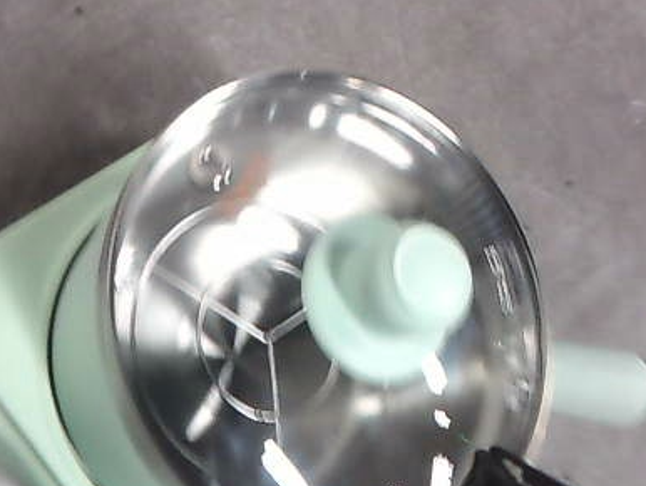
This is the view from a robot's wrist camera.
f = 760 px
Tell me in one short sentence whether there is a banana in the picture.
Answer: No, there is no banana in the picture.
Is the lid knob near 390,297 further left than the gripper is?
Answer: No.
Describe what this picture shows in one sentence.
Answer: A mint-green appliance or pot with a shiny see-through lid and a mint-green knob sits on a grey surface, seen from above.
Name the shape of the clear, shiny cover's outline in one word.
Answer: Round
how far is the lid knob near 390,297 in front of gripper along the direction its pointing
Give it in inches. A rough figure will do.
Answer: The lid knob near 390,297 lies ahead of the gripper tips, along the gripper axis, by 3 inches.
